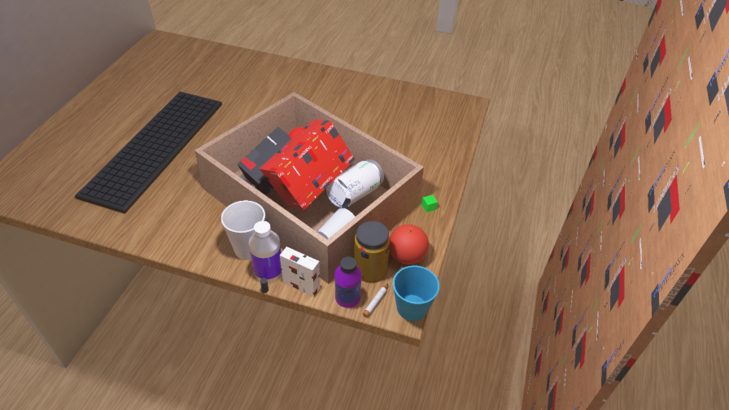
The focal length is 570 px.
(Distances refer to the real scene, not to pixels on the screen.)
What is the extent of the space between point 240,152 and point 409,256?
488 mm

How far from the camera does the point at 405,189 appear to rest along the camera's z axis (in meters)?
1.219

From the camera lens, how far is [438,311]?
201.0 cm

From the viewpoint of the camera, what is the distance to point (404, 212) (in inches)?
50.32

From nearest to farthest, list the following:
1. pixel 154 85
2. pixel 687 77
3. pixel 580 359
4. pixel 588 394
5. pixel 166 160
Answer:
pixel 687 77, pixel 588 394, pixel 580 359, pixel 166 160, pixel 154 85

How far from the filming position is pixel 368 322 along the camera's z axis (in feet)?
3.606

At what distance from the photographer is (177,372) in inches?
71.71

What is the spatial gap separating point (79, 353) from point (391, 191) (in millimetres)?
1299

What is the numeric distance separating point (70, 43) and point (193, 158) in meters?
0.478

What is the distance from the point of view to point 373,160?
4.145 ft

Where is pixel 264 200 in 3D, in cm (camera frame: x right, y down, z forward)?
(-20.2, -0.9, 114.9)

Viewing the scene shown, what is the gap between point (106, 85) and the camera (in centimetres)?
160.5

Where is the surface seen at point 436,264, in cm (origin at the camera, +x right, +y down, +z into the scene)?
(15.1, 12.5, 120.1)

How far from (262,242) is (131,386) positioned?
3.332 ft

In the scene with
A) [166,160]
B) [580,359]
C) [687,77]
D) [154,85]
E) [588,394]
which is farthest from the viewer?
[154,85]

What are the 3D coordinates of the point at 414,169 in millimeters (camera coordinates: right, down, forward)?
(107, -76, 1226)

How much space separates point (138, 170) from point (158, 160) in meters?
0.051

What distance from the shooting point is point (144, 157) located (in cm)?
137.9

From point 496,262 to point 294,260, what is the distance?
1.263 m

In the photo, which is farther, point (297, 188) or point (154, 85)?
point (154, 85)

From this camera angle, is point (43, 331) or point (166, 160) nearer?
point (166, 160)

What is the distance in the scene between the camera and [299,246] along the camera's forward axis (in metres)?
1.157
